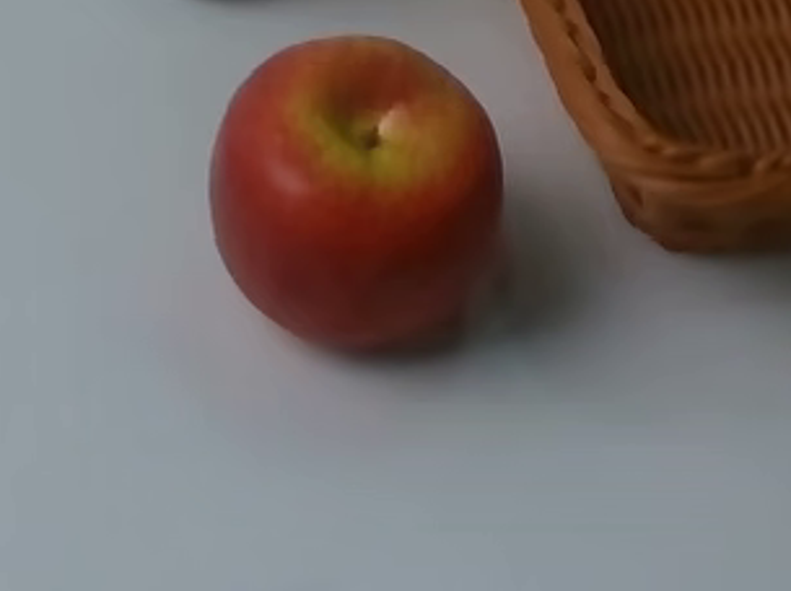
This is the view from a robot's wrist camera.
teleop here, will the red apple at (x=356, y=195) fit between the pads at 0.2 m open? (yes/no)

yes

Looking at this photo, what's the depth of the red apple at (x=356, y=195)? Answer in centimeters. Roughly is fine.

About 38 cm from the camera.

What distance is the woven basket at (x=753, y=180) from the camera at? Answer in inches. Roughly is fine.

The depth is 15 in.

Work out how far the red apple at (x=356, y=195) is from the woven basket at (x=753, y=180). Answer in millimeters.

Around 99 mm.

